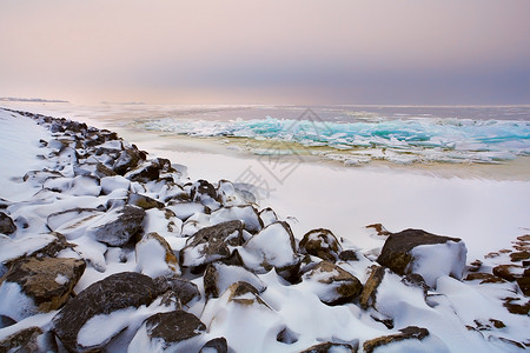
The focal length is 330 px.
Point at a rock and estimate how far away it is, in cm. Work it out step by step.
Location: (424, 254)
Endpoints: (382, 250), (464, 259)
Size in pixels = sqrt((464 - 382)^2 + (259 - 250)^2) = 82 px
Actual size: about 58.0 cm
Depth = focal length * actual size / size in pixels = 330 * 58.0 / 82 = 233.4 cm
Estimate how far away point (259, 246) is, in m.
2.269
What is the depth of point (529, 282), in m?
2.259
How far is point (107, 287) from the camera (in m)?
1.667
